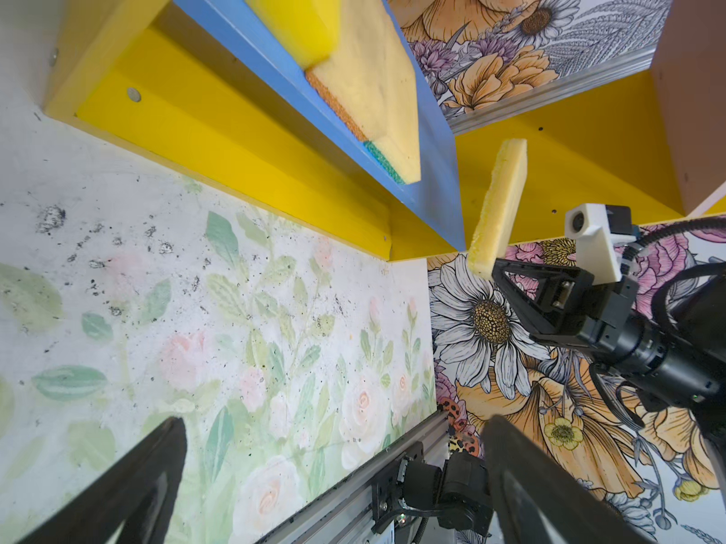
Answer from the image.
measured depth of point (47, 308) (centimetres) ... 16.7
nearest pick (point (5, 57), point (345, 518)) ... point (5, 57)
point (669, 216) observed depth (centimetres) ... 41.2
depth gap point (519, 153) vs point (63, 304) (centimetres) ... 11.7
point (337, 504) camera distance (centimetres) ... 39.1
